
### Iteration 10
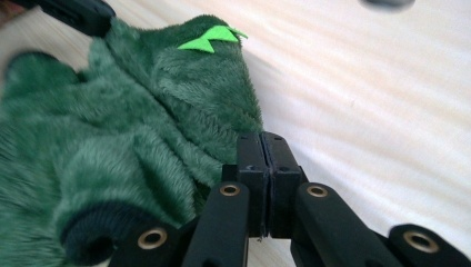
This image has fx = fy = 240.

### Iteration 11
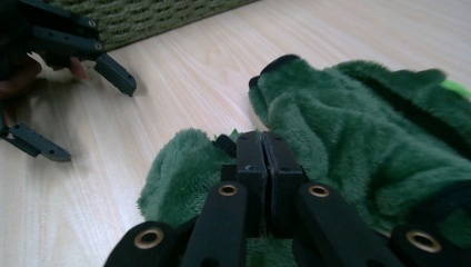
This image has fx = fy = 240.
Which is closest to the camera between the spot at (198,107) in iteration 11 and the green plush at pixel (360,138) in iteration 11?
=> green plush at pixel (360,138) in iteration 11
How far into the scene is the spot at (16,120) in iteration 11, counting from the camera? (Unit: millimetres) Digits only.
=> 233
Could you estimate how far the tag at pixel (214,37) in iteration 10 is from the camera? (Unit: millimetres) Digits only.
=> 133
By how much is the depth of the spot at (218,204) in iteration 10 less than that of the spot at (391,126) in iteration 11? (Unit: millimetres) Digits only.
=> 76
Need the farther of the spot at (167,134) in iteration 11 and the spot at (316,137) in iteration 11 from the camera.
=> spot at (167,134) in iteration 11
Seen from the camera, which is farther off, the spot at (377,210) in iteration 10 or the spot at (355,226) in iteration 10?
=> spot at (377,210) in iteration 10
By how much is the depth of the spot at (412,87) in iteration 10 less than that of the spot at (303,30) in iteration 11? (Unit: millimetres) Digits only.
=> 125
